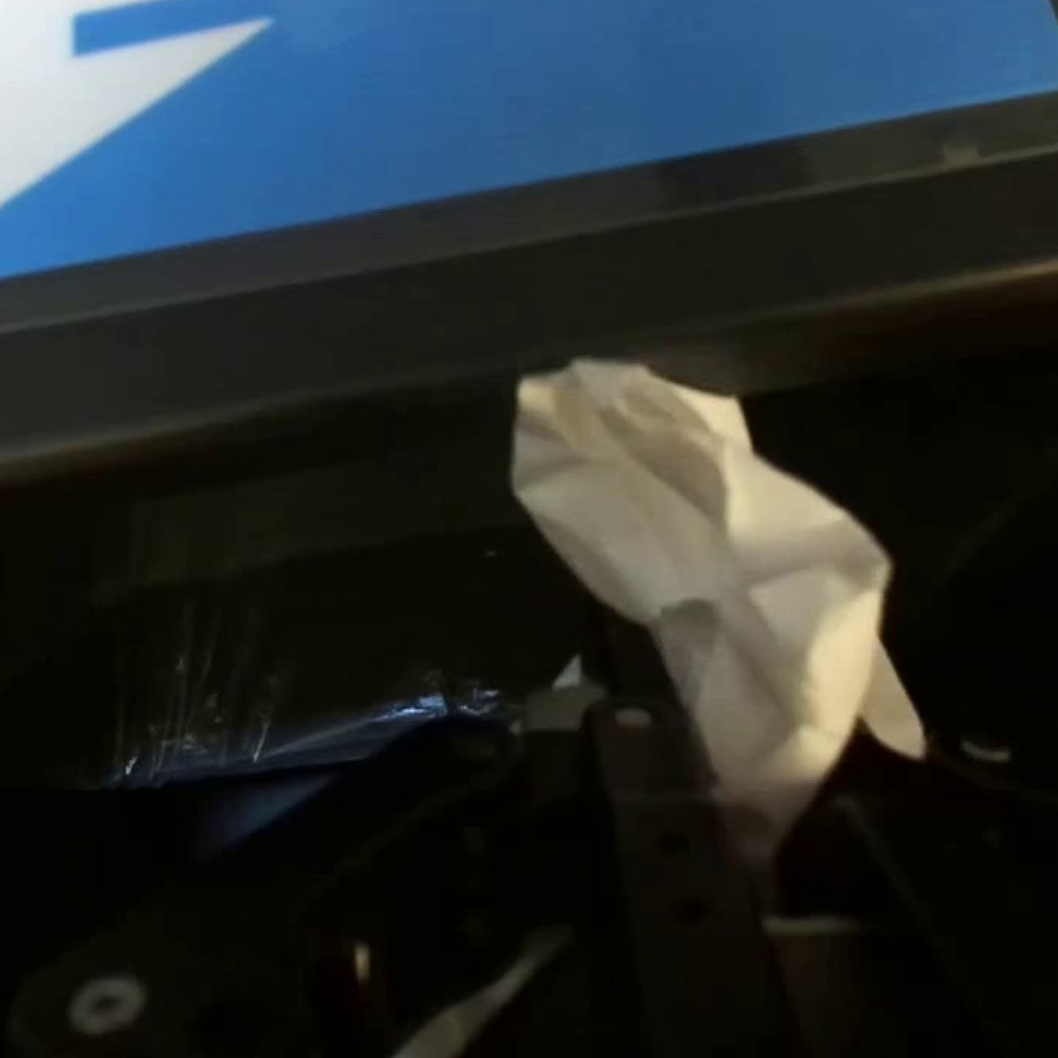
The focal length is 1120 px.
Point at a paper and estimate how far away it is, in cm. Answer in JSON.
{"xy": [745, 628], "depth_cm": 13.4}
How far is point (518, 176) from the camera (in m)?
0.128
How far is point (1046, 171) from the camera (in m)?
0.121
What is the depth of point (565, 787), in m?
0.122
